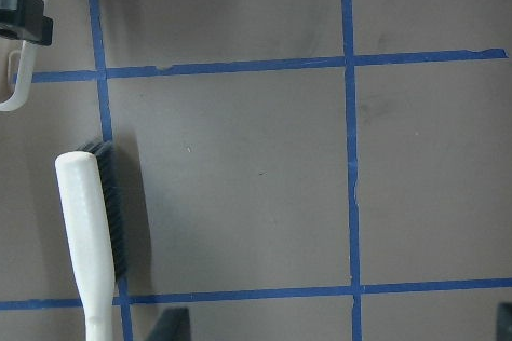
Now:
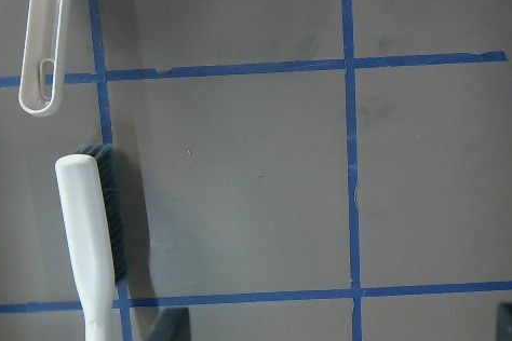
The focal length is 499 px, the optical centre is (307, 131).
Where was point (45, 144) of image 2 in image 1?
[46, 141]
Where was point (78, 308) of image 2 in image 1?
[78, 305]
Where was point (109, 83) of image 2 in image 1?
[109, 80]
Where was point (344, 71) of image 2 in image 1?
[343, 69]
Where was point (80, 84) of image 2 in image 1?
[80, 82]
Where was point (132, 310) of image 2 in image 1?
[132, 307]
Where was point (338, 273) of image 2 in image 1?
[338, 270]
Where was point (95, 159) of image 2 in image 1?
[95, 156]
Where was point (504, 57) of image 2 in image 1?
[504, 54]
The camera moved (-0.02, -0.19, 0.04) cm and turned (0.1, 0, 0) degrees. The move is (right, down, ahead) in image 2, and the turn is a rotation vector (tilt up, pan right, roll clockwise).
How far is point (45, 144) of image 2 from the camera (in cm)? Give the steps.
Match in image 1: (46, 141)
Lens distortion: small
Corrected for the turn = (46, 141) rotated by (-0.1, 0, 0) degrees = (46, 142)
Parallax in y = 142 - 144 = -2 px, too small to triangulate
Depth by eye ≈ 50.0 cm
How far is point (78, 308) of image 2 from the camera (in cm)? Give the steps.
Match in image 1: (78, 305)
Lens distortion: small
Corrected for the turn = (78, 305) rotated by (-0.1, 0, 0) degrees = (78, 306)
Parallax in y = 306 - 308 = -2 px, too small to triangulate
Depth by eye ≈ 52.9 cm
